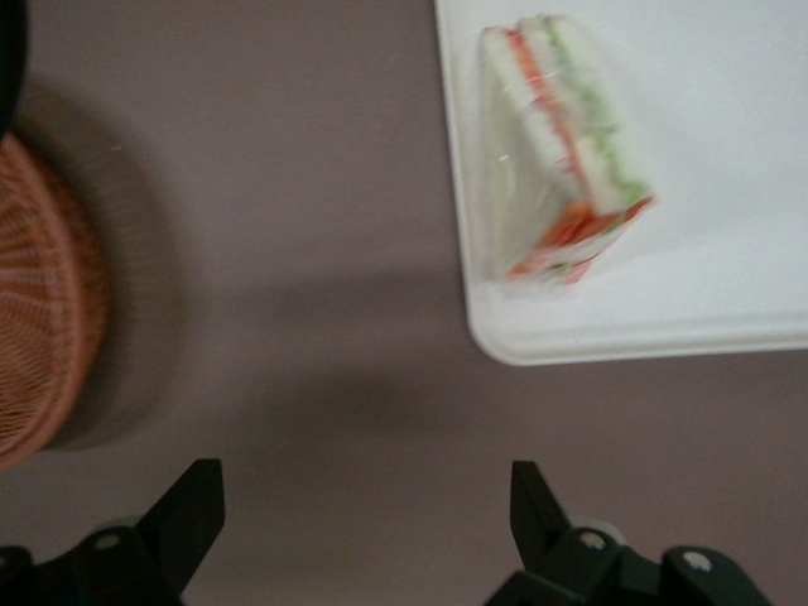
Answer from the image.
Point to the basket.
(39, 316)
Distance from the jaw tips to the tray at (706, 289) along the approach axis? I need it in m. Digits only.
0.136
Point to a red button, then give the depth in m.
Not visible
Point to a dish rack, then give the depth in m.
Dish rack not found
Where in the image do you see a sandwich, and how far from the camera (in m)?
(562, 150), 0.220 m
